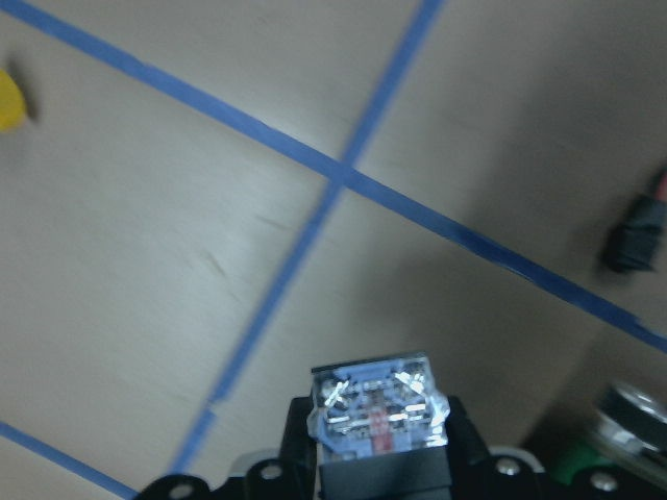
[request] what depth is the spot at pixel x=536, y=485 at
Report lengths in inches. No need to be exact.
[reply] approximately 4 in
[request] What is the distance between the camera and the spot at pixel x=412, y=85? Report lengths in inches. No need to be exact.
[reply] approximately 9 in
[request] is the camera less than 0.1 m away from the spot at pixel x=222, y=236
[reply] no
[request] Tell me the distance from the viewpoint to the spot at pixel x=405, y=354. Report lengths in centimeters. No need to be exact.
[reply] approximately 15 cm
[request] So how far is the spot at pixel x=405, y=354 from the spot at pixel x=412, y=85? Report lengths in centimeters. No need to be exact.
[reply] approximately 14 cm
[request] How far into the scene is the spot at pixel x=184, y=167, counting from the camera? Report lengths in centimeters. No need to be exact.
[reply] approximately 25 cm
